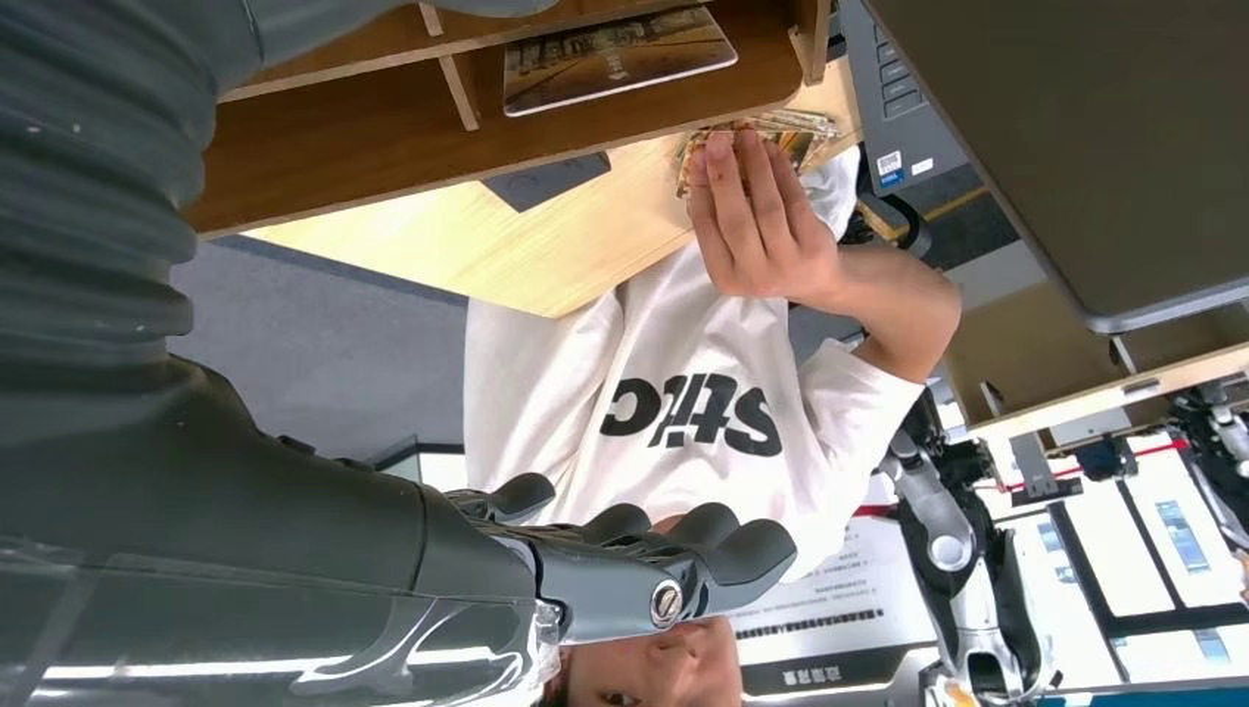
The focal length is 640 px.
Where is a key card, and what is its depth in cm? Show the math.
Position in the image: (619, 61)
Endpoints: (505, 81), (723, 32)
Span in the image = sqrt((723 - 505)^2 + (81 - 32)^2) = 223 px
Physical span: about 5.6 cm
Depth = focal length * physical span / span in the image = 640 * 5.6 / 223 = 16.1 cm
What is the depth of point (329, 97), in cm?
20.4
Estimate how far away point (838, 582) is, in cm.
653.7
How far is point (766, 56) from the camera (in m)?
0.192
